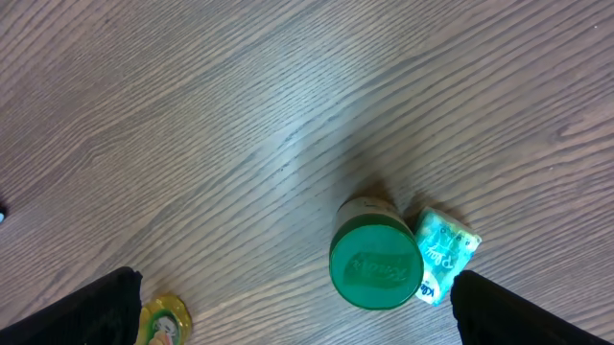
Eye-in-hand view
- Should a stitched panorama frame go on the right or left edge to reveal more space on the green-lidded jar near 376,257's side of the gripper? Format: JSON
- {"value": "right"}
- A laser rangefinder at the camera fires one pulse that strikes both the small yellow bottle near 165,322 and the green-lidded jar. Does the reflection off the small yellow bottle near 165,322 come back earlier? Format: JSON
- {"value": "no"}
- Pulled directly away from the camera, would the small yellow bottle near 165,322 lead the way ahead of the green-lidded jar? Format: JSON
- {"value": "yes"}
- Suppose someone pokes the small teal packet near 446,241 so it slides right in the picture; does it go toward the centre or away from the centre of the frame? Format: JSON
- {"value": "away from the centre"}
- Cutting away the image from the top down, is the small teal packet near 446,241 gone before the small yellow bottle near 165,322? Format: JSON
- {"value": "yes"}
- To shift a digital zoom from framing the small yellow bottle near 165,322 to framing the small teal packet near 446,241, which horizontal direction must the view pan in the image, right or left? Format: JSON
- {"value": "right"}
